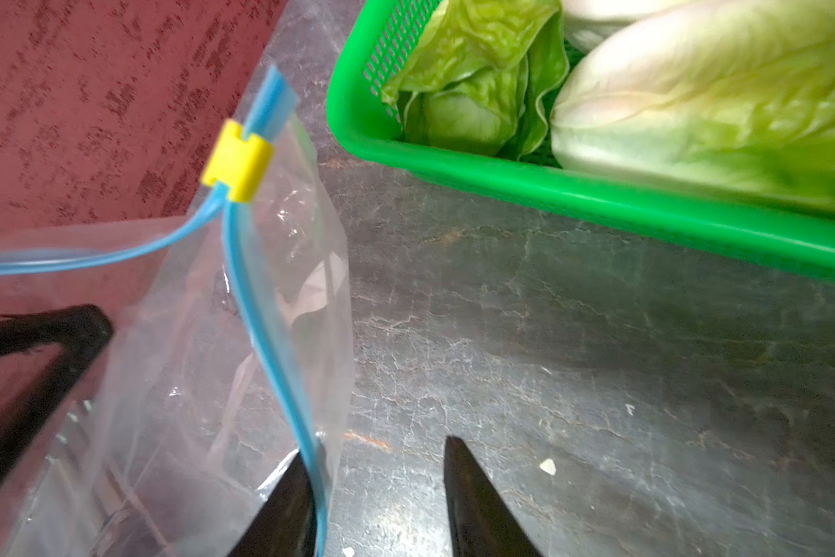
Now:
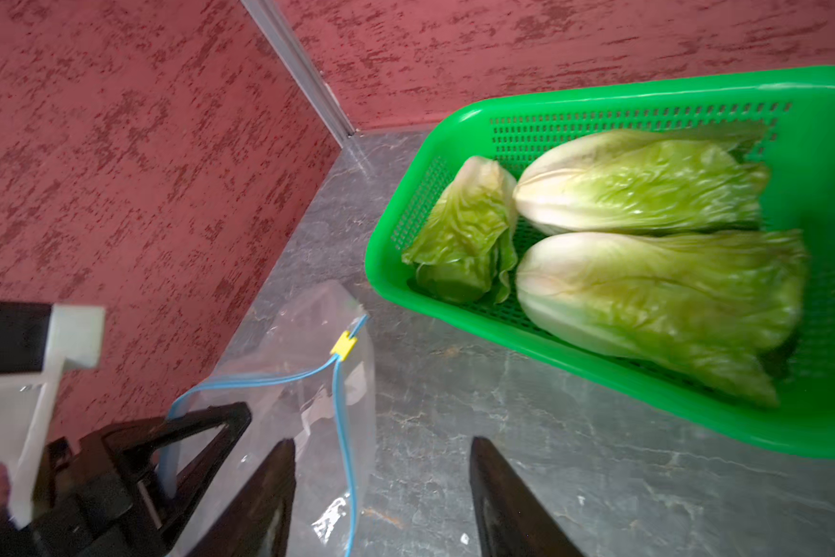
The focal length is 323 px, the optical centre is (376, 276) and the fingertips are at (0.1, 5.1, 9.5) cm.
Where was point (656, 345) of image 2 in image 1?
[829, 166]
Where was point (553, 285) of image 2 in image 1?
[627, 103]
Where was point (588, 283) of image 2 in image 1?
[701, 83]
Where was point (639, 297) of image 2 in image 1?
[821, 80]
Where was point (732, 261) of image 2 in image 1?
out of view
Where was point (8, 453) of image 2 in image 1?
out of view
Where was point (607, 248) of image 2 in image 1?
[742, 12]
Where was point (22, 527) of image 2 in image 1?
out of view
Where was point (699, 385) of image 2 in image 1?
out of view
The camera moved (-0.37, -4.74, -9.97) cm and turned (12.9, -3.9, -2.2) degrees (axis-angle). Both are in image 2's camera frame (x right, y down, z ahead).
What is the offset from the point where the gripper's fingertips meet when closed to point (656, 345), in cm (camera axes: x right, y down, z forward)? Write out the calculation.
Match in image 1: (829, 166)
Lens distortion: small
Without the rotation = (829, 166) rotated by (-12.9, 3.9, 2.2) degrees = (880, 254)
Disparity in x = 880 - 656 = 224 px
Pixels from centre = 880 - 376 = 504 px
Depth = (focal length · move right - pixels from centre · move ahead) / disparity = (323 · (-0.37) - 504 · (-9.97)) / 224 = (-119.51 - (-5024.88)) / 224 = 4905.37 / 224 = 21.9 cm
Right of the camera ≈ 19.0 cm
Down from the camera ≈ 4.4 cm
From the fingertips = (right, down, depth) - fingertips = (19.0, 4.4, 21.9) - (0.1, 5.1, 9.5) = (18.9, -0.7, 12.4) cm
Between the fingers? no
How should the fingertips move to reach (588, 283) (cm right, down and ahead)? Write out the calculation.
Match in image 1: (701, 83)
Lens distortion: small
Without the rotation = (701, 83) rotated by (-12.9, 3.9, 2.2) degrees = (718, 174)
Disparity in x = 718 - 588 = 130 px
Pixels from centre = 718 - 376 = 342 px
Depth = (focal length · move right - pixels from centre · move ahead) / disparity = (323 · (-0.37) - 342 · (-9.97)) / 130 = (-119.51 - (-3409.74)) / 130 = 3290.23 / 130 = 25.3 cm
Right of the camera = (x - centre x) · depth / focal length = (588 - 376) · 25.3 / 323 = 16.6 cm
Down from the camera = (y - centre y) · depth / focal length = (283 - 276) · 25.3 / 323 = 0.5 cm
From the fingertips = (right, down, depth) - fingertips = (16.6, 0.5, 25.3) - (0.1, 5.1, 9.5) = (16.5, -4.6, 15.8) cm
Between the fingers? no
